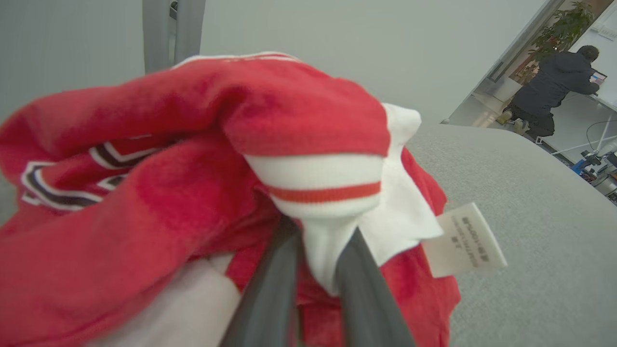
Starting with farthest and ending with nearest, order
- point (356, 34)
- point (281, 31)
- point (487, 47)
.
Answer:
point (487, 47), point (356, 34), point (281, 31)

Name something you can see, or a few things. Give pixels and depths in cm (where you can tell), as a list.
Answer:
- person (549, 91): 200.2 cm
- potted plant (567, 22)

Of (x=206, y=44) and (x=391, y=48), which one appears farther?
(x=391, y=48)

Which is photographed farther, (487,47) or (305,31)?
(487,47)

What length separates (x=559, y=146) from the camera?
216.8 centimetres

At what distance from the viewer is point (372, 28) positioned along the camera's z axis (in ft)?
1.62

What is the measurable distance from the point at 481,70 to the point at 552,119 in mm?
2213

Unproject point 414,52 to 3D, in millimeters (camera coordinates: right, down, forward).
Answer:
(267, -354, 588)

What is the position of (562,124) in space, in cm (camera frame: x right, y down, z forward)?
(243.1, -64.8, 213.6)

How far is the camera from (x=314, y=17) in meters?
0.43

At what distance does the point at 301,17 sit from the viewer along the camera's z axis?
1.370 feet

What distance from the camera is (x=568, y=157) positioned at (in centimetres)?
211.9

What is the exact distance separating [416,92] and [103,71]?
74.7 centimetres

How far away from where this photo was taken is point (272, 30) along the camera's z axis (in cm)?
41.3

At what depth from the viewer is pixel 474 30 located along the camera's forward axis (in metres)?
0.61

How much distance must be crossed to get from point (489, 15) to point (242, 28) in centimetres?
66.1

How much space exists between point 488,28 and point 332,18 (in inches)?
20.08

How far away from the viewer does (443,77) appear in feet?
2.32
